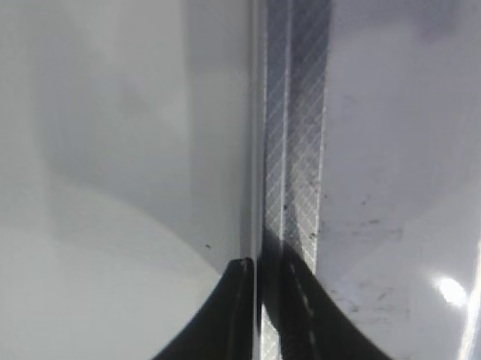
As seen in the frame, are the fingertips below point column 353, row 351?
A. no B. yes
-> A.
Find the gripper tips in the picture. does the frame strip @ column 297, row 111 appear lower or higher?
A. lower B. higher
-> B.
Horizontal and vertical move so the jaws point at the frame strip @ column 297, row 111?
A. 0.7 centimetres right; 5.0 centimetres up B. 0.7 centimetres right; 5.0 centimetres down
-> A.
